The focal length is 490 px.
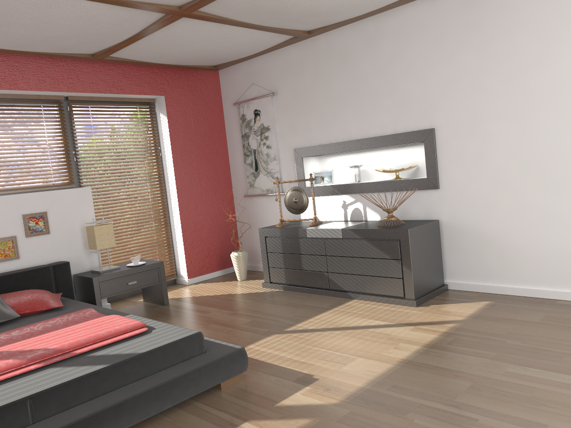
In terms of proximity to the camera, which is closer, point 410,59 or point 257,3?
point 257,3

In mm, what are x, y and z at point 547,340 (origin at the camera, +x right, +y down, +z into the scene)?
(1534, 742, 2890)

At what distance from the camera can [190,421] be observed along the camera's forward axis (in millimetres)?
2387

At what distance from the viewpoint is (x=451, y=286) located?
418 centimetres

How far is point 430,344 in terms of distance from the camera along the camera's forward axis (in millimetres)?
3036

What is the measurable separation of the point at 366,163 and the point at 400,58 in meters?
1.09

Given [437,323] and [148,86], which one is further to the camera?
[148,86]

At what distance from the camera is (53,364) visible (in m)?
2.49

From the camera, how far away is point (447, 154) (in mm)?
4075

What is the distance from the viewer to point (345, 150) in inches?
188

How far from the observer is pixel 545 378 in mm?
2430

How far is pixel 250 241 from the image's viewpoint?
234 inches

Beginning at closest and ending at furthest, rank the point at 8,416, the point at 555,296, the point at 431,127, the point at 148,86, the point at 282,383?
the point at 8,416
the point at 282,383
the point at 555,296
the point at 431,127
the point at 148,86

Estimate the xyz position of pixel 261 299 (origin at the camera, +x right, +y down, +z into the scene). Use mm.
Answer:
(-223, 789, 4556)

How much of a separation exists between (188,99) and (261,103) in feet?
2.80

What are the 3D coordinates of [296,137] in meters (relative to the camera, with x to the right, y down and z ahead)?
(0.11, -0.81, 5.20)

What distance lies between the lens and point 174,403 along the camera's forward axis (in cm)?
246

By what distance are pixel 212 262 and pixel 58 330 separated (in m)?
2.92

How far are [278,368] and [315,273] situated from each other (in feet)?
5.47

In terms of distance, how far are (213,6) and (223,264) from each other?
3.17m

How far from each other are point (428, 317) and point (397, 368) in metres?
0.90

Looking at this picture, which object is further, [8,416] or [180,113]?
[180,113]

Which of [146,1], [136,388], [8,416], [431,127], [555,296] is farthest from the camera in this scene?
[431,127]
